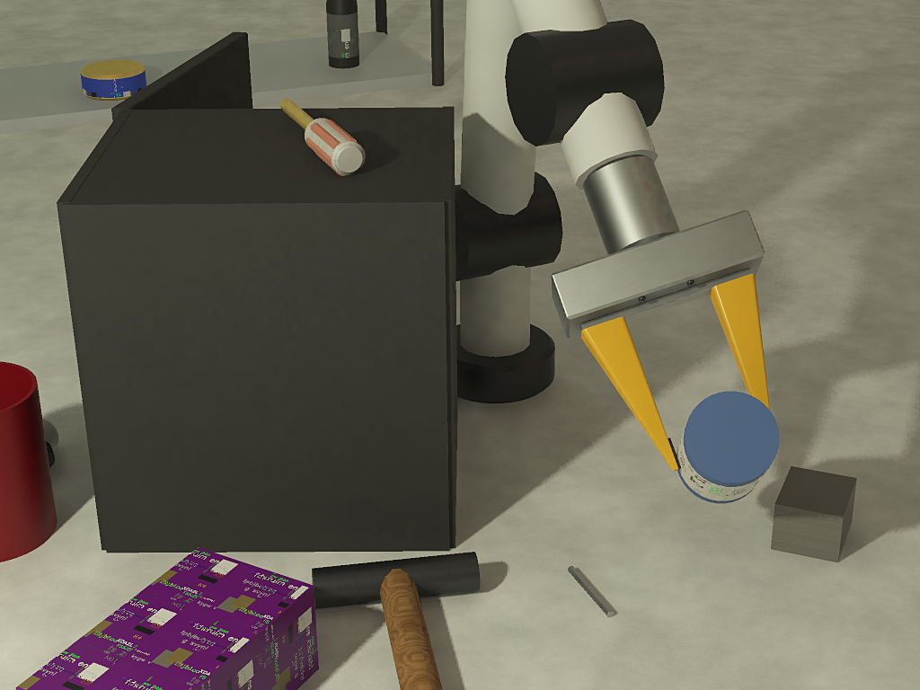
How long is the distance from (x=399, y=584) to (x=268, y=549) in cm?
12.6

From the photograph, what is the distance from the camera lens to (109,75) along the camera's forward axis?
202.8cm

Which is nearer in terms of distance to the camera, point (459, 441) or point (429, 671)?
point (429, 671)

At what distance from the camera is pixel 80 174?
1.03 m

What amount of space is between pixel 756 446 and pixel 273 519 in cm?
34.2

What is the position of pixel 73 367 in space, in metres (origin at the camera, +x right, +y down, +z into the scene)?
(-0.341, 0.019, 1.361)

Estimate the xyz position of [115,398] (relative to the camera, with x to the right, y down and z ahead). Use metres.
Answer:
(-0.232, 0.036, 1.038)

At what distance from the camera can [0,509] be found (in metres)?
1.06

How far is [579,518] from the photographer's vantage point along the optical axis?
3.692 ft

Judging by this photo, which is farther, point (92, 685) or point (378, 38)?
point (378, 38)

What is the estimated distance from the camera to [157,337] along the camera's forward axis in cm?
101.8

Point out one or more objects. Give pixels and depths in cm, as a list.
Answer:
- screwdriver (328, 140): 102.1 cm

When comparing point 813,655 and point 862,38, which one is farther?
point 862,38

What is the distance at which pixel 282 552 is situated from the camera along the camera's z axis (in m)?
1.09

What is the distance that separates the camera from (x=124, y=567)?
3.523ft

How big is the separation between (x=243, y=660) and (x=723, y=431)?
323mm

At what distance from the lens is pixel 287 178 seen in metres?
1.02

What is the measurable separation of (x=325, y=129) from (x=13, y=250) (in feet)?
2.26
